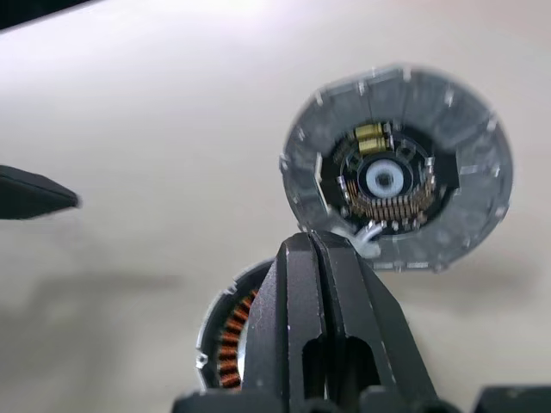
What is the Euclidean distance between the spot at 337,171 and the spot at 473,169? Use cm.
5.3
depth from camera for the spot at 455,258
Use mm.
142
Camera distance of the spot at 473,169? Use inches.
4.9
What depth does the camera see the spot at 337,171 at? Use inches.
6.0
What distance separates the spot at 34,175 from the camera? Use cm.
16.4
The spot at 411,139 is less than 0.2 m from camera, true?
Yes.
